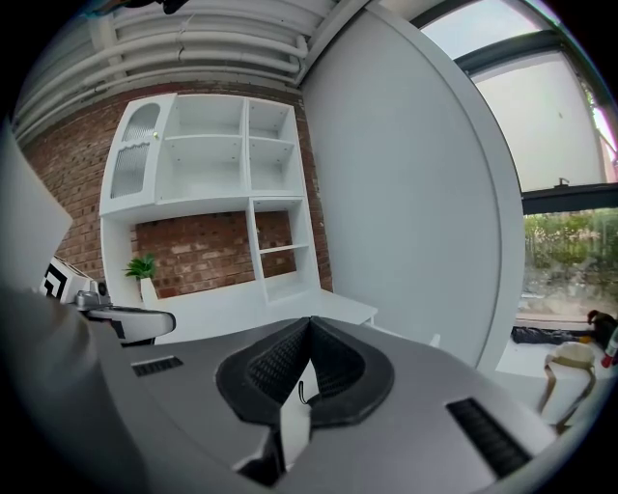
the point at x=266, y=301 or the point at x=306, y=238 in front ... the point at x=266, y=301
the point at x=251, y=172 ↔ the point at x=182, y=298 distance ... 876 millimeters
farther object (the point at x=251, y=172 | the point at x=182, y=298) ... the point at x=251, y=172
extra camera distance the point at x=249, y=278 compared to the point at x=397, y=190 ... 262 millimeters
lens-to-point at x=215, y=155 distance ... 678 millimeters
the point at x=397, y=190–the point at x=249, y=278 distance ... 991 millimeters
